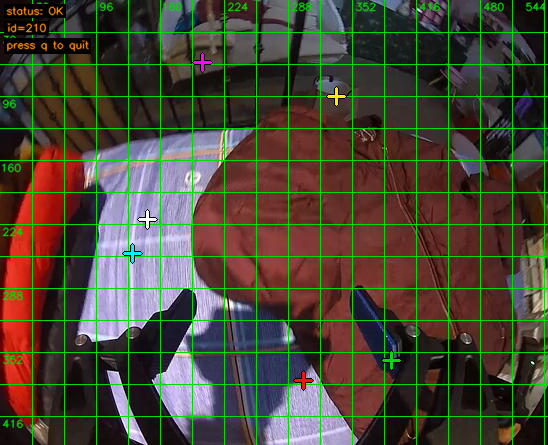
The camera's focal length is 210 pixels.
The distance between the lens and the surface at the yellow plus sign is 31.7 inches.
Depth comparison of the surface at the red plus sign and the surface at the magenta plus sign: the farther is the surface at the magenta plus sign.
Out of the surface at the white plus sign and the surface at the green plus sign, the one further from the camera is the surface at the white plus sign.
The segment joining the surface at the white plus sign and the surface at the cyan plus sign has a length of 2.3 inches.
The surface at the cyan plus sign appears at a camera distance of 10.4 inches.
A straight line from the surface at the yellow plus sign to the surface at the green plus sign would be 40.5 inches long.
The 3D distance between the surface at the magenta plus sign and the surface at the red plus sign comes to 51.3 inches.
